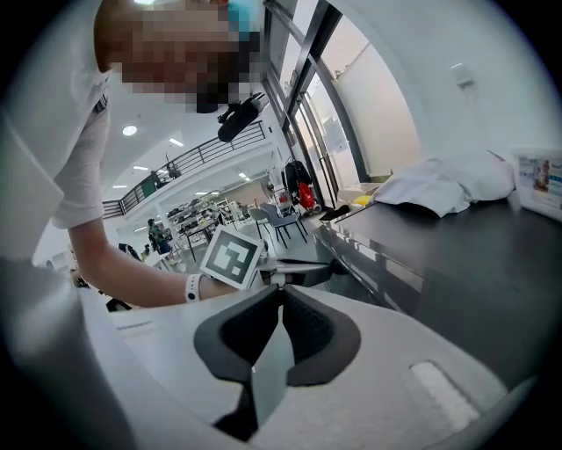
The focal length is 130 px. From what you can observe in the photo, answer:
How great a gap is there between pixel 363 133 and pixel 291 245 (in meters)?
1.829

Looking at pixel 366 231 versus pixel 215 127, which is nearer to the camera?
pixel 366 231

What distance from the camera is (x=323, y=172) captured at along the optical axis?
7.620ft

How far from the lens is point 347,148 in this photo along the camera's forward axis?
1516 mm

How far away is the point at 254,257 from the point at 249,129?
5.557 meters

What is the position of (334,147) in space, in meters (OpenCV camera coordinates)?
(0.814, -1.129, 1.777)

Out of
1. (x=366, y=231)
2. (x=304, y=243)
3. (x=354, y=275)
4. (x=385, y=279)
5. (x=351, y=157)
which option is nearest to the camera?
(x=385, y=279)

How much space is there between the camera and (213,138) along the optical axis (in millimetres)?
4335

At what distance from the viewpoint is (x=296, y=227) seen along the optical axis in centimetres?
283.2

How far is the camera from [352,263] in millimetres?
160

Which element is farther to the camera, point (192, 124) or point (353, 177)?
point (192, 124)

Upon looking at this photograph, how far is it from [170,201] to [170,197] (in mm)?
244

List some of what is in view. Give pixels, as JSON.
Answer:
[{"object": "white cloth", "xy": [448, 185]}]

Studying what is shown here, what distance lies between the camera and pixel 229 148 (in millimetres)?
4490

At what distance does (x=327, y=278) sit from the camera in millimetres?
205

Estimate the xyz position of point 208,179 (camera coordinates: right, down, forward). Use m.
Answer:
(-2.805, -1.664, 4.743)

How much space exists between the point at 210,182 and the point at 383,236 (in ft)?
18.736

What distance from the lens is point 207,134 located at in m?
4.278
